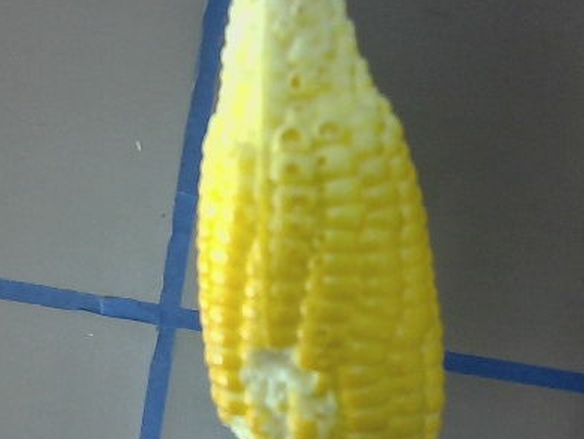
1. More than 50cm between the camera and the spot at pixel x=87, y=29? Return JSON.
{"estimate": false}
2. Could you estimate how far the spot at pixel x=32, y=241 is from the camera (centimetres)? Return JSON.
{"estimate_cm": 32.8}
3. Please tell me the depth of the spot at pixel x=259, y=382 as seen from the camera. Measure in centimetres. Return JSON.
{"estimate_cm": 12.0}
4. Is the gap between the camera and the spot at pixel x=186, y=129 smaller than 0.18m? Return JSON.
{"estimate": false}
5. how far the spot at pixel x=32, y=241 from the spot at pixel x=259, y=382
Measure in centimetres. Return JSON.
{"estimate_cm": 24.0}
